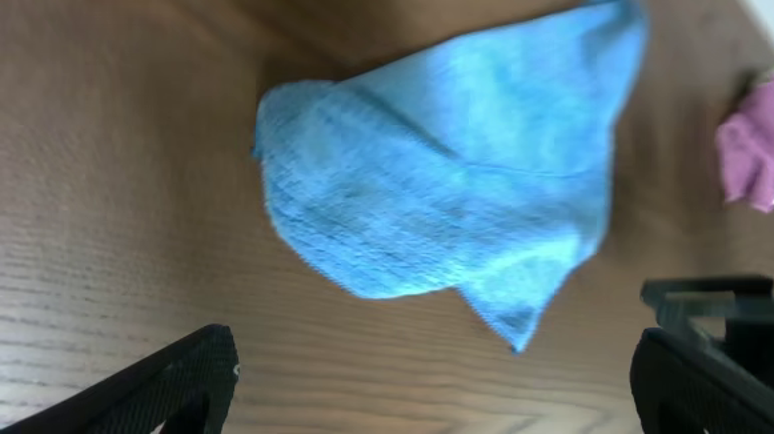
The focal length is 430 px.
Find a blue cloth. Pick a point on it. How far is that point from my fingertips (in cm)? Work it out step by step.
Where the fingertips would meet: at (425, 348), depth ≈ 9.5 cm
Blue cloth: at (436, 159), depth ≈ 26.4 cm
Forward = object depth - fingertip depth = 26.4 - 9.5 = 16.9 cm
Right of the fingertips ≈ 0.5 cm
Down from the fingertips ≈ -5.6 cm
Total distance = √(forward² + right² + down²) = √(16.9² + 0.5² + (-5.6)²) = 17.8 cm
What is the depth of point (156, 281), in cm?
18.9
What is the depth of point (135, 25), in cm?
18.1
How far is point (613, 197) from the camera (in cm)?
39.9
